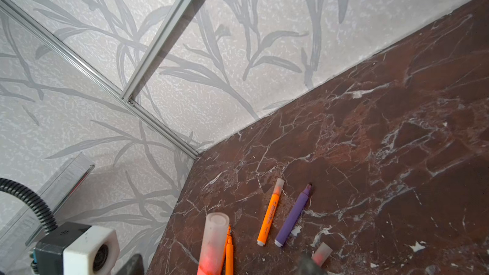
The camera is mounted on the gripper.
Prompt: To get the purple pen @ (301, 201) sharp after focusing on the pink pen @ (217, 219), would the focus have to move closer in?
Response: no

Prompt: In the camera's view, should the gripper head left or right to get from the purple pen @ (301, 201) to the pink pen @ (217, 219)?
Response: left

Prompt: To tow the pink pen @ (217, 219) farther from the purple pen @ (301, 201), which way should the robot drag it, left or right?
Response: left

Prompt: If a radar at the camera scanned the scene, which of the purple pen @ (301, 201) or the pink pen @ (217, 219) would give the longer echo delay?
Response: the purple pen

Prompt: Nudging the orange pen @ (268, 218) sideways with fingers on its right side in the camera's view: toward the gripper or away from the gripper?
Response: toward the gripper

